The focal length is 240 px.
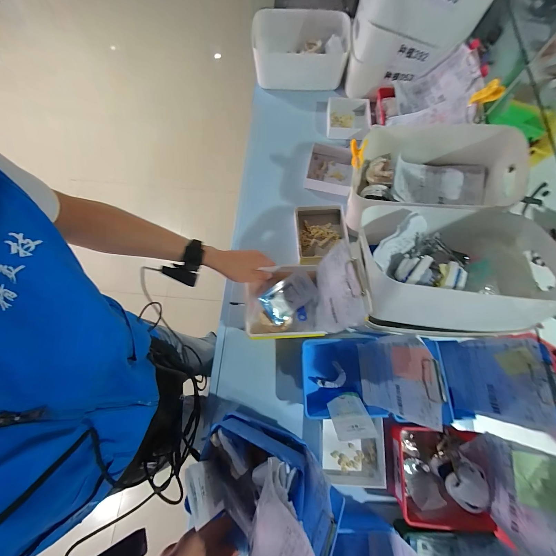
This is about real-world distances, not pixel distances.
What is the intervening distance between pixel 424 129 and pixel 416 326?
0.404m

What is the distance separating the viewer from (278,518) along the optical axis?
299 mm

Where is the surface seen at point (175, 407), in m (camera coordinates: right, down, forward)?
(-0.195, 0.245, 0.463)

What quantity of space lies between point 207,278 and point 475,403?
1299mm

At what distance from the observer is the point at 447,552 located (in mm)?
435

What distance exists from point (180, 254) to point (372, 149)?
49.5cm

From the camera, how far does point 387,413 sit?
1.569 feet

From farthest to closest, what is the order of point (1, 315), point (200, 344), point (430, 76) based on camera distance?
point (200, 344), point (430, 76), point (1, 315)

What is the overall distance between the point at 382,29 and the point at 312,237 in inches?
18.85

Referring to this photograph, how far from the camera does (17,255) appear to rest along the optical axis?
219mm

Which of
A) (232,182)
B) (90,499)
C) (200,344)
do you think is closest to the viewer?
(90,499)

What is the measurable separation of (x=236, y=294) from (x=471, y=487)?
0.588 m

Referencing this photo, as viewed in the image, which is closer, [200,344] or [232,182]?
[200,344]

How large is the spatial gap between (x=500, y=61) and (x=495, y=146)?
1.112 feet

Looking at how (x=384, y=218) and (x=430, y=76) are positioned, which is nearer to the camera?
(x=384, y=218)

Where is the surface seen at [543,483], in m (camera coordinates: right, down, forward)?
(0.395, 0.306, 0.365)

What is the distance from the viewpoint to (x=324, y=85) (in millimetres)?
700

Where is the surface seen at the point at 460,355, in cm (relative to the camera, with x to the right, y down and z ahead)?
(37.9, 16.0, 50.7)

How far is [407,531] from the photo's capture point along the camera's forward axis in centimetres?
42.5

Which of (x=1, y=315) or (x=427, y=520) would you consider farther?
(x=427, y=520)

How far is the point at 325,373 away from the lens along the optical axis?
0.551 metres

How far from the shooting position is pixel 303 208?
0.636 meters

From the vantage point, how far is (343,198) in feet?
2.220
